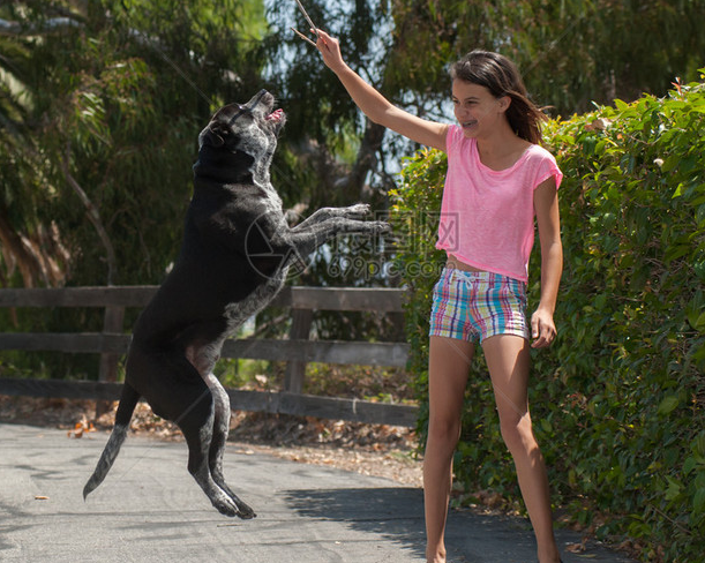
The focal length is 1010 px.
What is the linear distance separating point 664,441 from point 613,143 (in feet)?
4.50

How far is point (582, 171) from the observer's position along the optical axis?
16.5 feet

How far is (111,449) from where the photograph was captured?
12.2 ft

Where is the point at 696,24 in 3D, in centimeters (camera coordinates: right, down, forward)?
(414, -309, 1208)

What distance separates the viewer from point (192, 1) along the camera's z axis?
13.2 meters

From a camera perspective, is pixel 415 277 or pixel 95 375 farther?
pixel 95 375

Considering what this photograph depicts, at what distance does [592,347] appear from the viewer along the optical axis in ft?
16.1

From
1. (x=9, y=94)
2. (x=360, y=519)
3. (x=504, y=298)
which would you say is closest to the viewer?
(x=504, y=298)

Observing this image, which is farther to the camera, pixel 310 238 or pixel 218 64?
pixel 218 64

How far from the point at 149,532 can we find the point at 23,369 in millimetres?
10416

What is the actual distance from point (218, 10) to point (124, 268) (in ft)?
13.1

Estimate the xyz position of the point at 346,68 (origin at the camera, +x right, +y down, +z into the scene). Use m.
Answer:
(-0.02, -0.86, 4.05)

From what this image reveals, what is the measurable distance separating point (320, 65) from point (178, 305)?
10.2 metres

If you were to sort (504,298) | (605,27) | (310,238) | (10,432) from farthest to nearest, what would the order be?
1. (605,27)
2. (10,432)
3. (504,298)
4. (310,238)

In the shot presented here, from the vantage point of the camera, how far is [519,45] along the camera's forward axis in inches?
411

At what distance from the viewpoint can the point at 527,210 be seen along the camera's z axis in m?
4.06

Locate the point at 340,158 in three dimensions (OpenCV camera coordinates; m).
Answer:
(-0.18, -1.90, 15.59)

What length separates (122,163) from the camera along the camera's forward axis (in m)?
11.5

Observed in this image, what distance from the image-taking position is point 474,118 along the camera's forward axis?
4.07 metres

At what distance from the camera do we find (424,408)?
256 inches

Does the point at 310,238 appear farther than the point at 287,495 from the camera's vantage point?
No

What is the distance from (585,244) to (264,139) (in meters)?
2.09

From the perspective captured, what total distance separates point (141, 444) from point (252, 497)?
8.02ft
